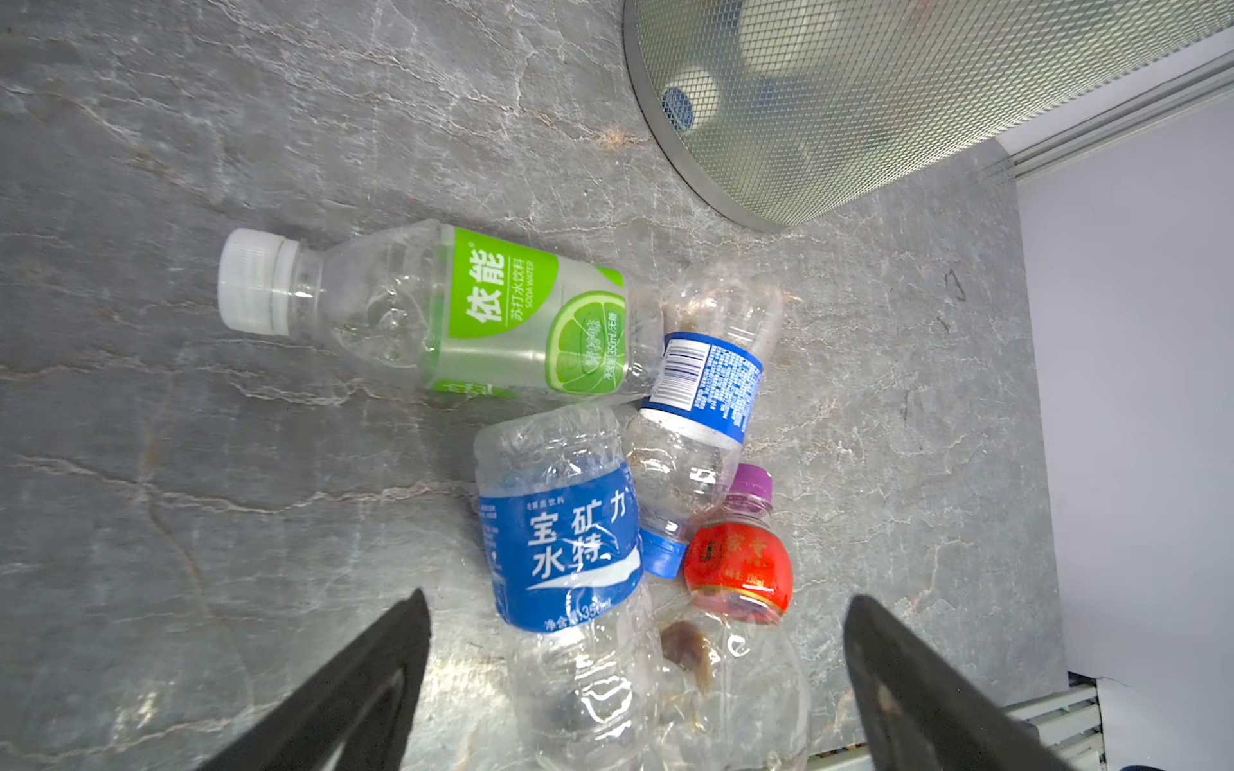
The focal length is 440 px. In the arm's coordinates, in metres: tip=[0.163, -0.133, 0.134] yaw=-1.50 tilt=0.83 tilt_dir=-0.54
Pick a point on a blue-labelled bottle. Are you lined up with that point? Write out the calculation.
Blue-labelled bottle: at (567, 548)
Where the gripper would land if it went straight down: (506, 564)
Gap right in the picture ≈ 0.017 m
Gap up in the picture ≈ 0.006 m
Picture right, in the arm's axes = (cos(yaw), sin(yaw)) = (cos(-1.50), sin(-1.50)) = (0.071, -0.997)
Picture up, in the arm's axes = (-sin(yaw), cos(yaw)) = (0.997, 0.071)
Move = gap right × picture right + gap up × picture up = 0.017 × (0.071, -0.997) + 0.006 × (0.997, 0.071) = (0.007, -0.017) m
Target = tip + move = (0.163, -0.133) + (0.007, -0.017) = (0.170, -0.150) m
Distance to move = √(0.007² + (-0.017)²) = 0.018 m
Lined up (within 0.02 m)? 0.018 < 0.02, so yes
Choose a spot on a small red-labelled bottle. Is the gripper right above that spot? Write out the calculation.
Small red-labelled bottle: at (738, 568)
Where the gripper would land if it went straight down: (506, 564)
Gap right in the picture ≈ 0.120 m
Gap up in the picture ≈ -0.015 m
Picture right, in the arm's axes = (cos(yaw), sin(yaw)) = (cos(-1.50), sin(-1.50)) = (0.071, -0.997)
Picture up, in the arm's axes = (-sin(yaw), cos(yaw)) = (0.997, 0.071)
Move = gap right × picture right + gap up × picture up = 0.120 × (0.071, -0.997) + (-0.015) × (0.997, 0.071) = (-0.006, -0.121) m
Target = tip + move = (0.163, -0.133) + (-0.006, -0.121) = (0.157, -0.254) m
Distance to move = √((-0.006)² + (-0.121)²) = 0.121 m
Lined up (within 0.02 m)? 0.121 ≥ 0.02, so no
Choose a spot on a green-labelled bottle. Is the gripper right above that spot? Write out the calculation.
Green-labelled bottle: at (508, 313)
Where the gripper would land if it went straight down: (506, 564)
Gap right in the picture ≈ -0.007 m
Gap up in the picture ≈ 0.087 m
Picture right, in the arm's axes = (cos(yaw), sin(yaw)) = (cos(-1.50), sin(-1.50)) = (0.071, -0.997)
Picture up, in the arm's axes = (-sin(yaw), cos(yaw)) = (0.997, 0.071)
Move = gap right × picture right + gap up × picture up = -0.007 × (0.071, -0.997) + 0.087 × (0.997, 0.071) = (0.086, 0.013) m
Target = tip + move = (0.163, -0.133) + (0.086, 0.013) = (0.249, -0.120) m
Distance to move = √(0.086² + 0.013²) = 0.087 m
Lined up (within 0.02 m)? 0.087 ≥ 0.02, so no
